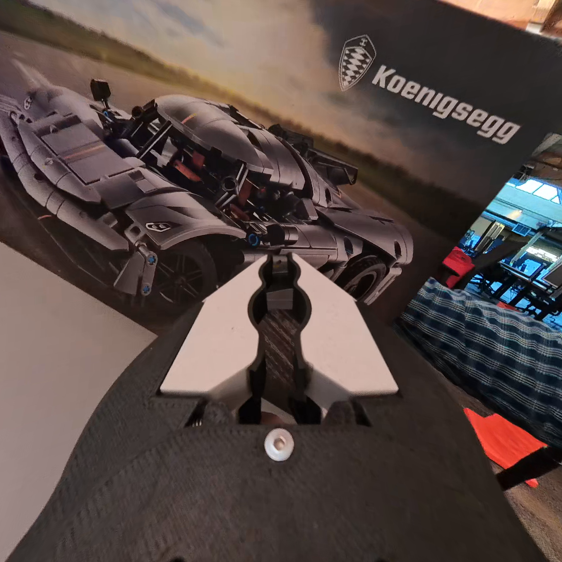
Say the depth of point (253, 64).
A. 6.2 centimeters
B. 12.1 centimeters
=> B.
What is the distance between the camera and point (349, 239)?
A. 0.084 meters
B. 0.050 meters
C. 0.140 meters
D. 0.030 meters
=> C.
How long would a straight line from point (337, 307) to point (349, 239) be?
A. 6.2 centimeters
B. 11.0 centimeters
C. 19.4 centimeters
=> A.
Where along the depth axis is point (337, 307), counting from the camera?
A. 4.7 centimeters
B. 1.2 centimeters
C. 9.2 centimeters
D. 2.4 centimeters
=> C.
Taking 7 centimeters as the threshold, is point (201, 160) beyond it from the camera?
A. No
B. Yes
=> B.
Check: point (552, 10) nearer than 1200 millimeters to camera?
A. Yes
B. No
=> B.
